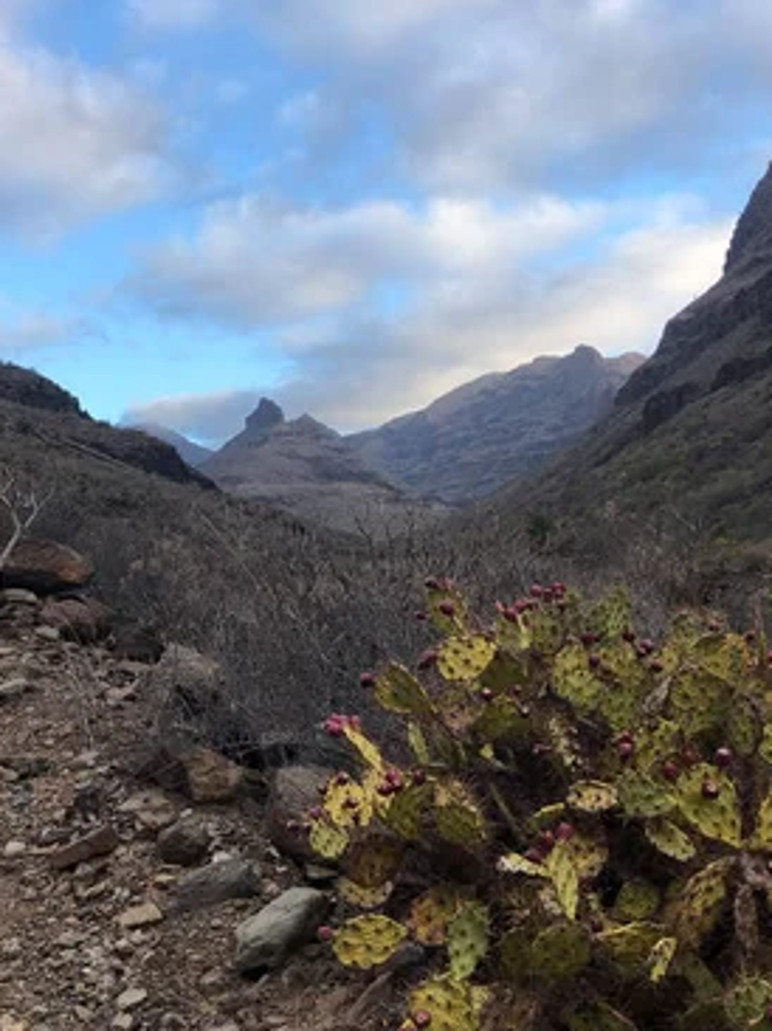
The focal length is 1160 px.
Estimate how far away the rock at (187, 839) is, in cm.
443.4
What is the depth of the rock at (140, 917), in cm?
411.7
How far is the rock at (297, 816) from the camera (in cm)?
431.2
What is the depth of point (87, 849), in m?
4.582
